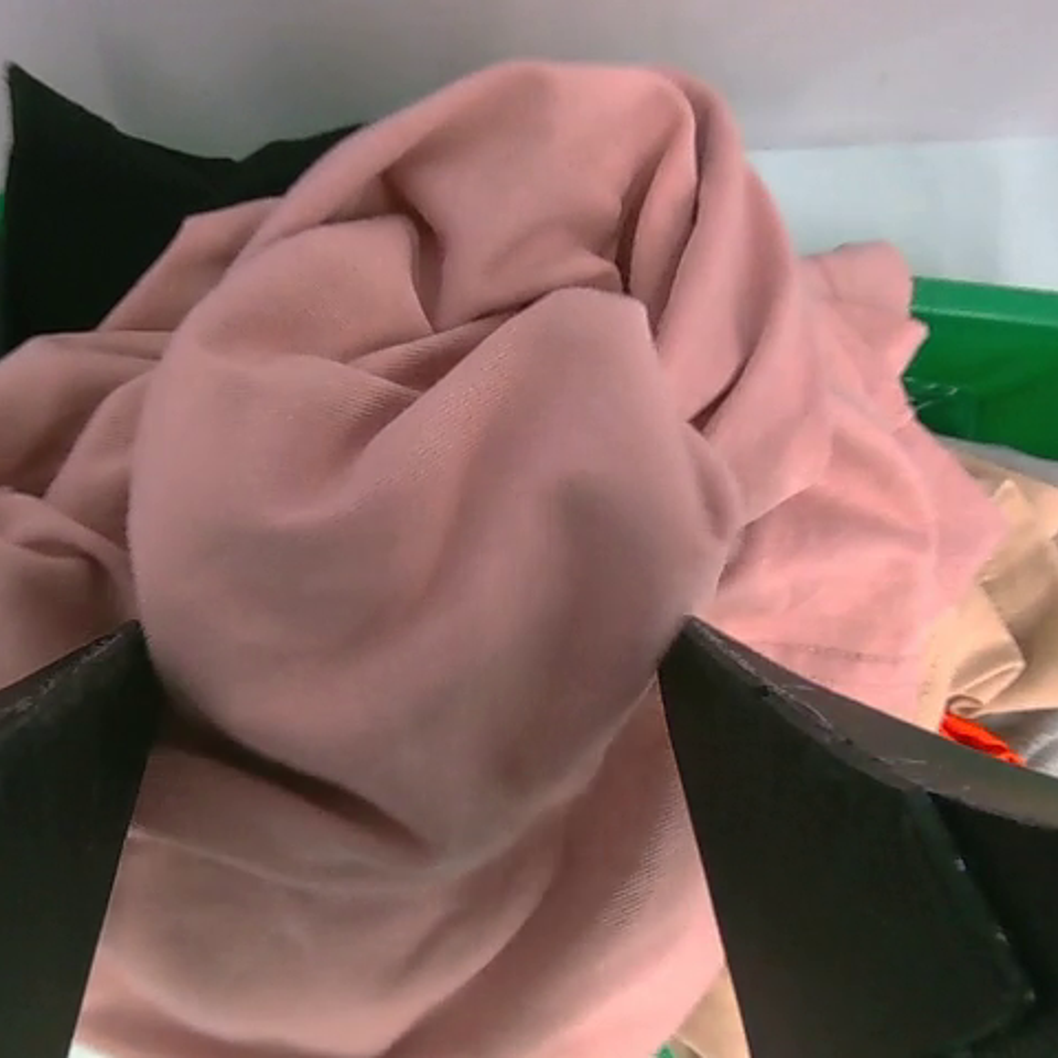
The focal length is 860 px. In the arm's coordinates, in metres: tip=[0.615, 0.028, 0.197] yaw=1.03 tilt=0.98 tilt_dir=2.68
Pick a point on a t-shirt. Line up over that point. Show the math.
T-shirt: pixel (435, 508)
Where the gripper would land: (406, 637)
Gap right in the picture ≈ 0.007 m
Gap up in the picture ≈ 0.019 m
Picture right, in the arm's axes = (cos(yaw), sin(yaw)) = (cos(1.03), sin(1.03)) = (0.515, 0.857)
Picture up, in the arm's axes = (-sin(yaw), cos(yaw)) = (-0.857, 0.515)
Move = gap right × picture right + gap up × picture up = 0.007 × (0.515, 0.857) + 0.019 × (-0.857, 0.515) = (-0.013, 0.016) m
Goal = tip + move = (0.615, 0.028) + (-0.013, 0.016) = (0.602, 0.044) m
Distance to move = √((-0.013)² + 0.016²) = 0.021 m
Already lined up (within 0.02 m)? 0.021 ≥ 0.02, so no
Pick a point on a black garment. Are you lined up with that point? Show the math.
Black garment: pixel (80, 221)
Where the gripper would land: (406, 637)
Gap right in the picture ≈ -0.069 m
Gap up in the picture ≈ 0.084 m
Picture right, in the arm's axes = (cos(yaw), sin(yaw)) = (cos(1.03), sin(1.03)) = (0.515, 0.857)
Picture up, in the arm's axes = (-sin(yaw), cos(yaw)) = (-0.857, 0.515)
Move = gap right × picture right + gap up × picture up = -0.069 × (0.515, 0.857) + 0.084 × (-0.857, 0.515) = (-0.108, -0.016) m
Goal = tip + move = (0.615, 0.028) + (-0.108, -0.016) = (0.507, 0.012) m
Distance to move = √((-0.108)² + (-0.016)²) = 0.109 m
Lined up (within 0.02 m)? 0.109 ≥ 0.02, so no
